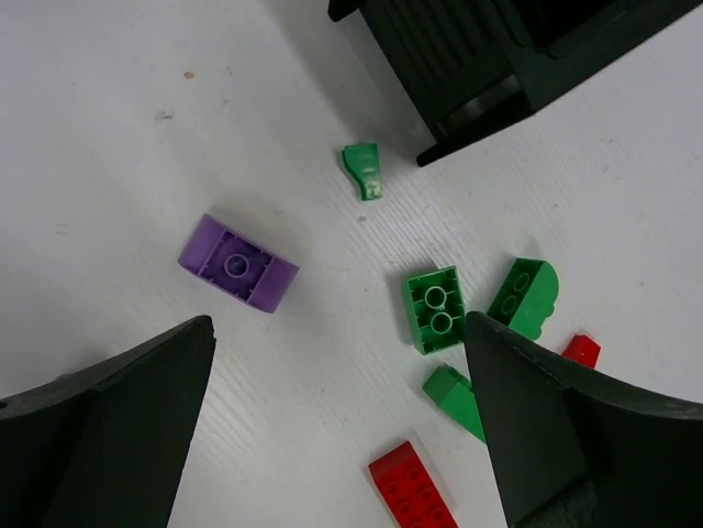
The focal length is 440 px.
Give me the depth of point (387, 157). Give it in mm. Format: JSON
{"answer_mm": 268}
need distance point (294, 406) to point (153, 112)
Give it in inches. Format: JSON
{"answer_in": 7.6}
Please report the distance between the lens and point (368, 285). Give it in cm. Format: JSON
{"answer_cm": 27.2}
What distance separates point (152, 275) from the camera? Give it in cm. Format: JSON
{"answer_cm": 25.3}
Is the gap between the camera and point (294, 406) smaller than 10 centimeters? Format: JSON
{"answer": false}
